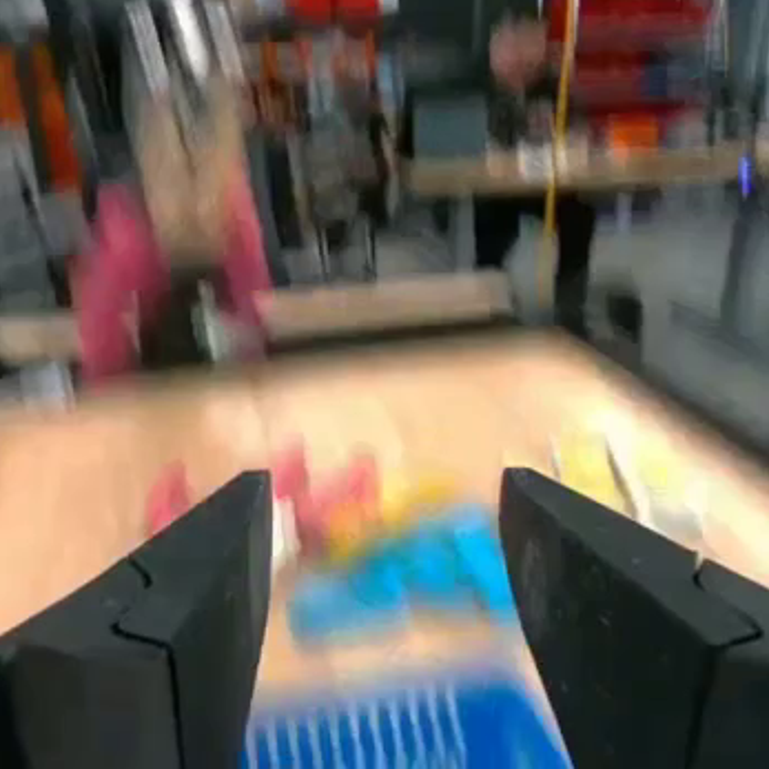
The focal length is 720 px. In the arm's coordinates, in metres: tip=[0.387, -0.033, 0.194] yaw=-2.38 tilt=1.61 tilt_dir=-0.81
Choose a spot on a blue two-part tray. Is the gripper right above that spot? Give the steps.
Blue two-part tray: at (457, 721)
Going straight down, the gripper lands: below the image
Offset right in the image ≈ 0.033 m
Offset up in the image ≈ 0.104 m
Image right, in the arm's axes = (cos(yaw), sin(yaw)) = (cos(-2.38), sin(-2.38)) = (-0.724, -0.690)
Image up, in the arm's axes = (-sin(yaw), cos(yaw)) = (0.690, -0.724)
Move = offset right * image right + offset up * image up = 0.033 * (-0.724, -0.690) + 0.104 * (0.690, -0.724) = (0.048, -0.098) m
Target = tip + move = (0.387, -0.033) + (0.048, -0.098) = (0.435, -0.131) m
Distance to move = sqrt(0.048^2 + (-0.098)^2) = 0.109 m
Lined up (within 0.02 m)? 0.109 >= 0.02, so no
